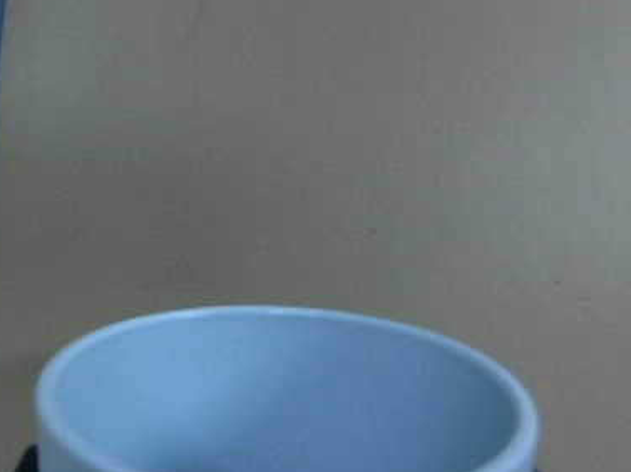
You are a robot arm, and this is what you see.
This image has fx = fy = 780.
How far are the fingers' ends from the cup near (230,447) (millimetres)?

9 millimetres

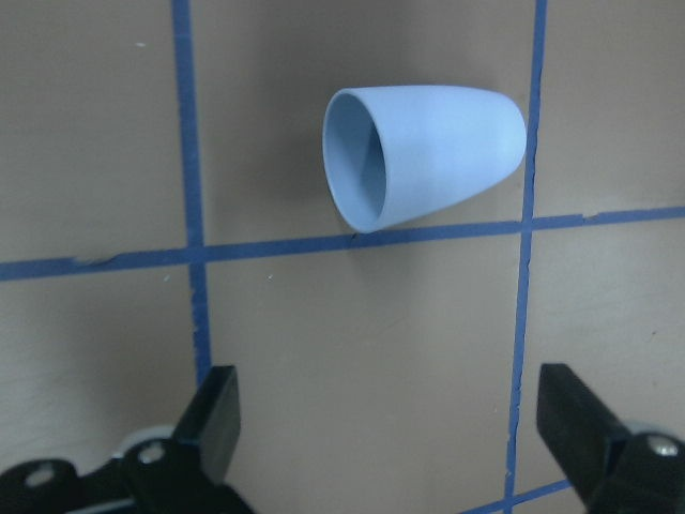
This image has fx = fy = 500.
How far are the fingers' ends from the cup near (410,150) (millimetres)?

127 millimetres

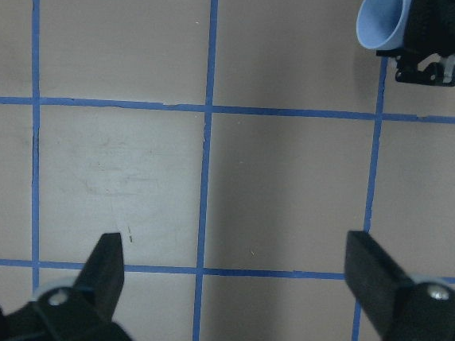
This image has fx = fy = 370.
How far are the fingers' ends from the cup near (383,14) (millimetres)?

380 millimetres

